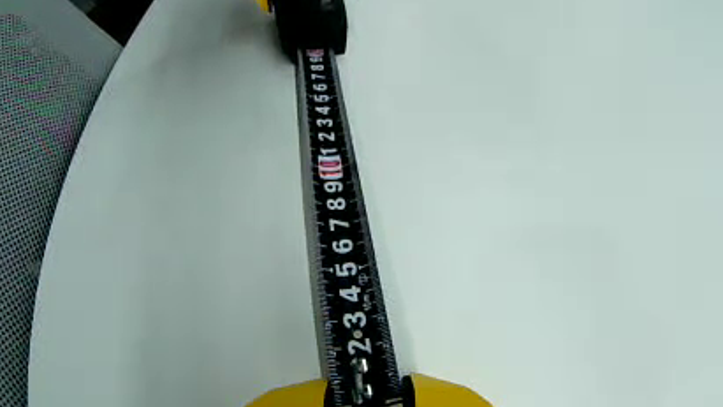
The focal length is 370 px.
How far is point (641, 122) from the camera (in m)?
0.180
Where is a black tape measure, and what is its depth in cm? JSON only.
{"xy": [363, 376], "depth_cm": 11.0}
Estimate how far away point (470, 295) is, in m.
0.140
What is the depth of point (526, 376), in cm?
12.0
